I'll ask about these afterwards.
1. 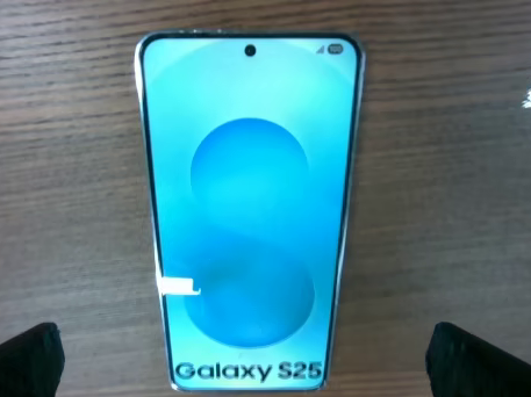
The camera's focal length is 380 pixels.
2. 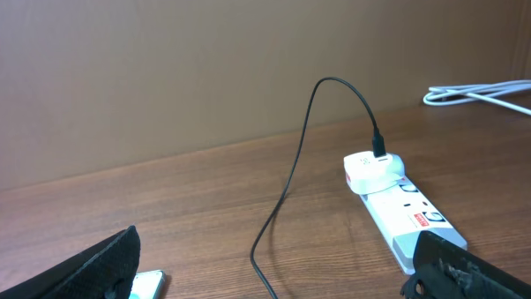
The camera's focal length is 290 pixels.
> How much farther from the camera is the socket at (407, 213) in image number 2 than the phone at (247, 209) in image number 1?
170 millimeters
